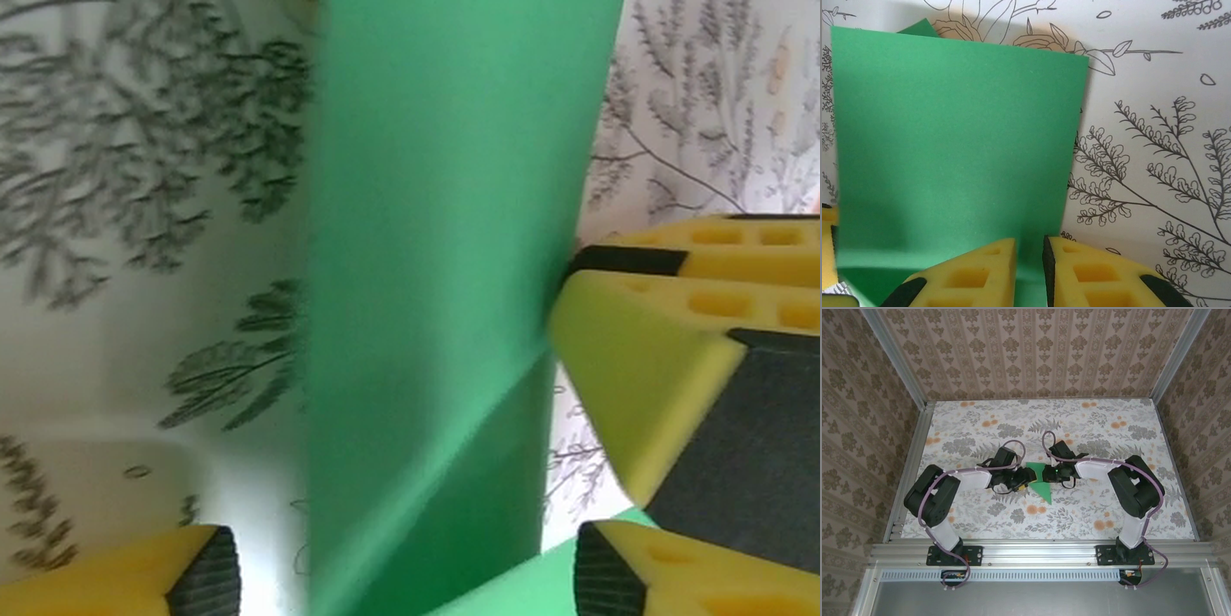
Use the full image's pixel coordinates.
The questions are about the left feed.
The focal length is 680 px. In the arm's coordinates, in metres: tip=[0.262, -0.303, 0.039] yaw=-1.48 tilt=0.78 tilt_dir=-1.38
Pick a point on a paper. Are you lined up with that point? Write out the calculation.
Paper: pixel (439, 233)
Where the gripper would land if it went straight down: (301, 479)
Offset right in the image ≈ 0.027 m
Offset up in the image ≈ 0.036 m
Image right, in the arm's axes = (cos(yaw), sin(yaw)) = (cos(-1.48), sin(-1.48)) = (0.091, -0.996)
Image up, in the arm's axes = (-sin(yaw), cos(yaw)) = (0.996, 0.091)
Move = offset right × image right + offset up × image up = 0.027 × (0.091, -0.996) + 0.036 × (0.996, 0.091) = (0.038, -0.024) m
New position = tip + move = (0.262, -0.303) + (0.038, -0.024) = (0.300, -0.327) m
Distance to move = √(0.038² + (-0.024)²) = 0.045 m
Lined up (within 0.02 m)? 0.045 ≥ 0.02, so no
